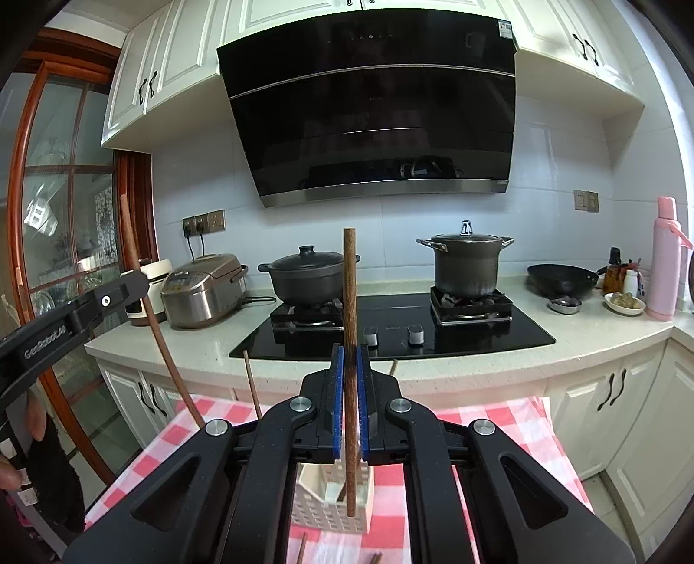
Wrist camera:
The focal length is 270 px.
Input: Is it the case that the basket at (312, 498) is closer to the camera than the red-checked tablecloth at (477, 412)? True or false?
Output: True.
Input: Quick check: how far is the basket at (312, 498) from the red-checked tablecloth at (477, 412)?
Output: About 383 mm.
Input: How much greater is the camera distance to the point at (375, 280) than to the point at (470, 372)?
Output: About 597 mm.
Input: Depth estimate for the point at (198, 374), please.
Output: About 547 mm.
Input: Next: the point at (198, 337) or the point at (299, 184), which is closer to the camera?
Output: The point at (198, 337).
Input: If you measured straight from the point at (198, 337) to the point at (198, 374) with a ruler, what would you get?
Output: About 220 mm.
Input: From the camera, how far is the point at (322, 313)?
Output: About 724 mm.
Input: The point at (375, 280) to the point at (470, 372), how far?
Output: About 638 mm.
